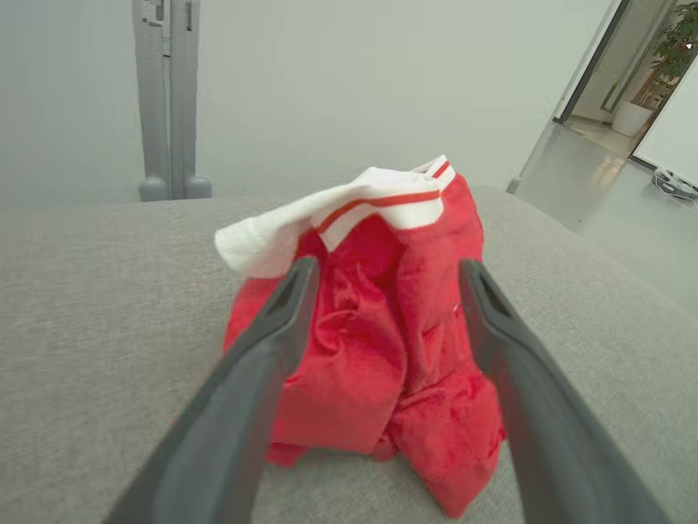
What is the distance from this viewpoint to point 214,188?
2.166 feet

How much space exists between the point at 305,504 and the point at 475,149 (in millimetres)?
943

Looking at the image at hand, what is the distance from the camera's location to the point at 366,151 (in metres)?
0.77

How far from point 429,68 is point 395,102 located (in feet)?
0.32

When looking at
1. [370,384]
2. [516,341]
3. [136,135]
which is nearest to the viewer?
[516,341]

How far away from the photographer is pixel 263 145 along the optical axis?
0.65 meters

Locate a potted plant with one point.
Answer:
(683, 44)

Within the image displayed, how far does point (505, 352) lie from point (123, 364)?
0.671 feet

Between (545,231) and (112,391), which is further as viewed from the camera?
(545,231)

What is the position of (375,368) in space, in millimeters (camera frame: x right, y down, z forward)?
(11, 44, 146)

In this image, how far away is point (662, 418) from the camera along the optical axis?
0.28 meters

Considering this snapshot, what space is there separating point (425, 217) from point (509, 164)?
106.4 centimetres

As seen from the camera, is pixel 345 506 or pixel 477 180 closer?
pixel 345 506

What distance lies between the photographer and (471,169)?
3.203 feet

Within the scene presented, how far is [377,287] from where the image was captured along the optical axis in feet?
0.49

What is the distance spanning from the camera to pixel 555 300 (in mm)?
364

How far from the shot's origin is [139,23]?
0.46 metres

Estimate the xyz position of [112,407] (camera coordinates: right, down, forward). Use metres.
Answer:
(-0.117, 0.072, 0.183)
